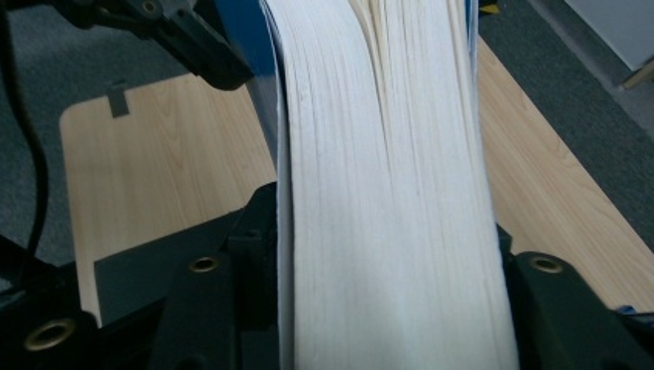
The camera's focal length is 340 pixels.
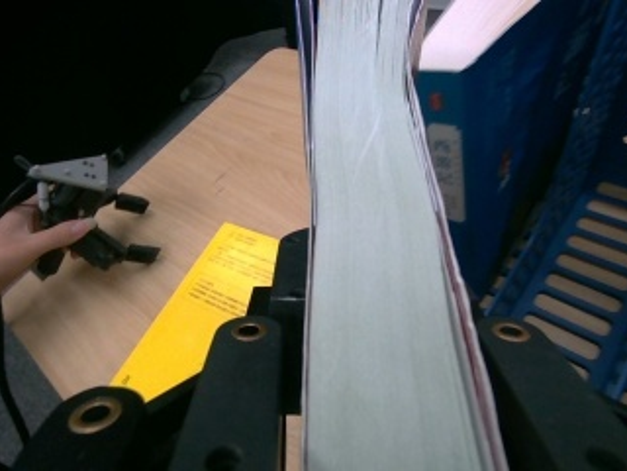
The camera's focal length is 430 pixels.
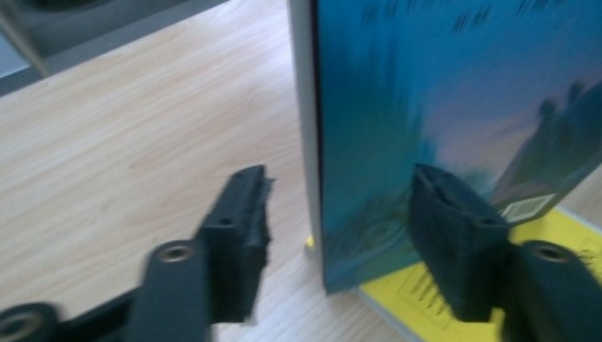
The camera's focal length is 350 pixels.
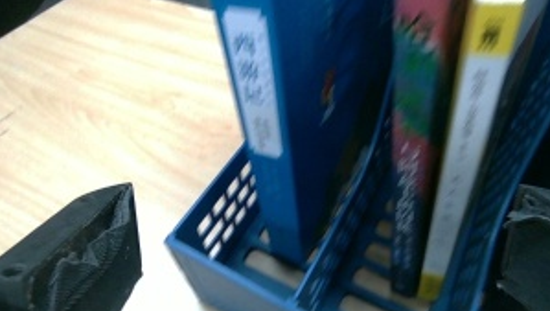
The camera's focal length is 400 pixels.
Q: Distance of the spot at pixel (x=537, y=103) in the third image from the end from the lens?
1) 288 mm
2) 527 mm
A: 1) 288 mm
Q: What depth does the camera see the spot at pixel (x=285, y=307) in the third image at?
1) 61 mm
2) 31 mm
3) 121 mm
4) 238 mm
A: 4) 238 mm
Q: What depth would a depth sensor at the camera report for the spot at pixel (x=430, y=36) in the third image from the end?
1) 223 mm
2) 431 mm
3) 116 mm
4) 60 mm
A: 1) 223 mm
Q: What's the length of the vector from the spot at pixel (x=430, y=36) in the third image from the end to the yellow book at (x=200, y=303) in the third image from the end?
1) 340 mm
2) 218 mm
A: 1) 340 mm
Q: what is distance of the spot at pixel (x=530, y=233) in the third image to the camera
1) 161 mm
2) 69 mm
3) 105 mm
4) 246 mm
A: 4) 246 mm
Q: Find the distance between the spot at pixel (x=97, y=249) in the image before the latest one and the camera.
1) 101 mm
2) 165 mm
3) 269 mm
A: 3) 269 mm
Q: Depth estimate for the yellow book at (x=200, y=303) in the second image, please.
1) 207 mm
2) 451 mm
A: 2) 451 mm
